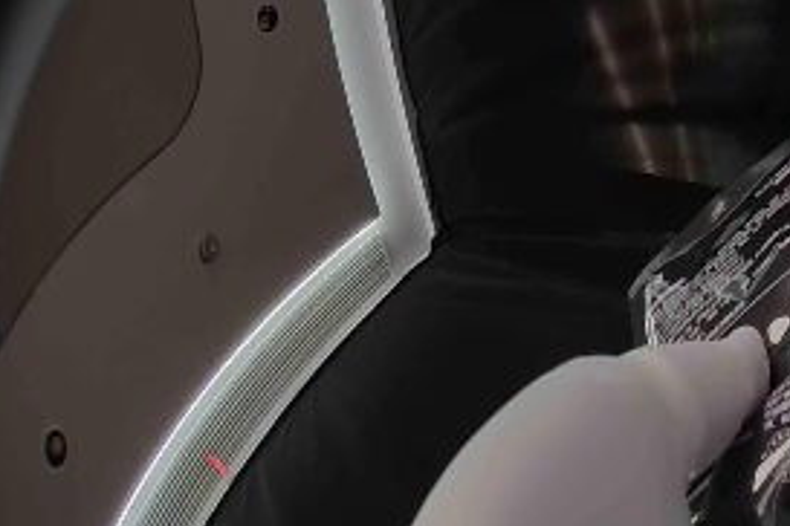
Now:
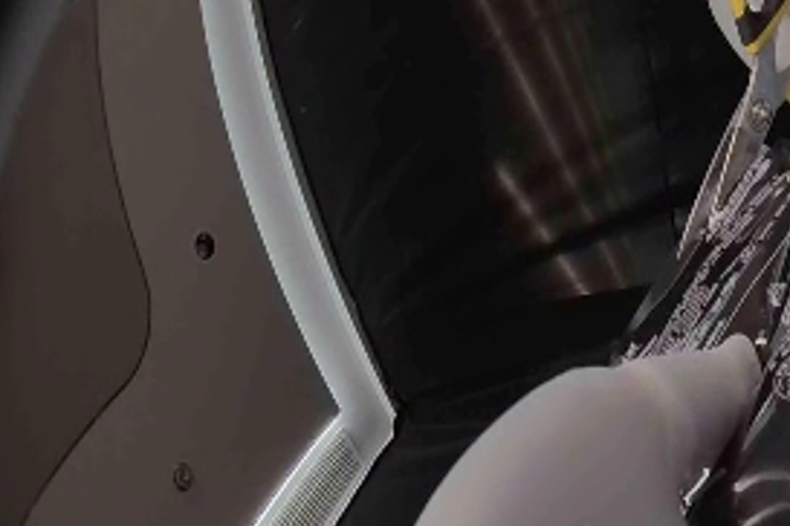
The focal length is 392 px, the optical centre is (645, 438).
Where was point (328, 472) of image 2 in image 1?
[356, 273]
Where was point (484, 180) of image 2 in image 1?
[573, 21]
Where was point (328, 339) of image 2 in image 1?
[379, 140]
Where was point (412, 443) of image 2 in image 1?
[446, 267]
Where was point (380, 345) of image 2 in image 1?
[432, 159]
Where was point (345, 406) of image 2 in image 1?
[386, 211]
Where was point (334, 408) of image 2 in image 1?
[374, 211]
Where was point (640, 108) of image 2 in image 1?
[757, 4]
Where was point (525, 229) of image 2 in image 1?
[605, 86]
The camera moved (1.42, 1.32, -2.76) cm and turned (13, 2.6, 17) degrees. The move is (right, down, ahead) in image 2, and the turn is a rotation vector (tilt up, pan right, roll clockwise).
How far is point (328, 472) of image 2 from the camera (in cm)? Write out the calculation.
Same point in image 1: (356, 273)
Lens distortion: too large to triangulate
Estimated depth ≈ 114.9 cm
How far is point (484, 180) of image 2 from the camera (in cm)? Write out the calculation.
Same point in image 1: (573, 21)
Lens distortion: too large to triangulate
Estimated depth ≈ 102.8 cm
